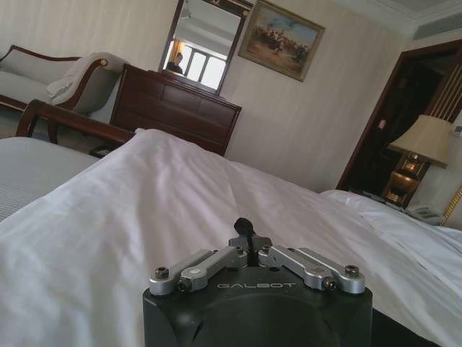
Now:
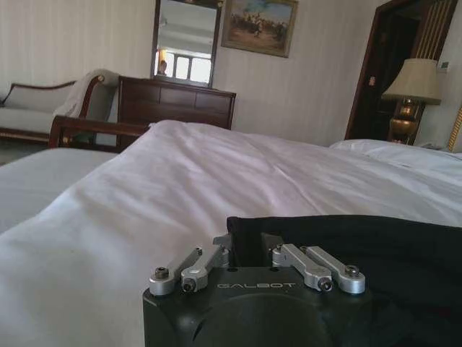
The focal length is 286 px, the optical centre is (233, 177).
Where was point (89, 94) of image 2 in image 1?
[88, 76]
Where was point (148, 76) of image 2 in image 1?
[156, 69]
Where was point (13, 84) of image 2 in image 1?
[13, 46]
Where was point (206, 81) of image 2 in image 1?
[215, 87]
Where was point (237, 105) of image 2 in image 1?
[241, 120]
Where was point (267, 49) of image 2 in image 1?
[284, 69]
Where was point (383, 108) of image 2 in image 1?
[387, 154]
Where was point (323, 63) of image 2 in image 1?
[336, 95]
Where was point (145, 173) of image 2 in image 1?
[58, 256]
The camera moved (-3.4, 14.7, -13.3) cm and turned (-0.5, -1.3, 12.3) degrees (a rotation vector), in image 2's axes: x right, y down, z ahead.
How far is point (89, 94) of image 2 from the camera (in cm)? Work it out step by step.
Match in image 1: (88, 76)
Lens distortion: small
Corrected for the turn = (88, 76) rotated by (0.5, 1.3, -12.3) degrees = (77, 107)
Shift in y = 107 - 94 = 13 px
Pixels from centre = 107 - 177 = -70 px
Depth = (focal length × move down - pixels from centre × move ahead) / shift = (286 × 14.7 - (-70) × (-13.3)) / 13 = (4204.2 - 931) / 13 = 3273.2 / 13 = 251.8 cm
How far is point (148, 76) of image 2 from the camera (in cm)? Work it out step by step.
Match in image 1: (156, 69)
Lens distortion: small
Corrected for the turn = (156, 69) rotated by (0.5, 1.3, -12.3) degrees = (141, 85)
Shift in y = 85 - 76 = 9 px, too small to triangulate
Depth by eye ≈ 323.3 cm
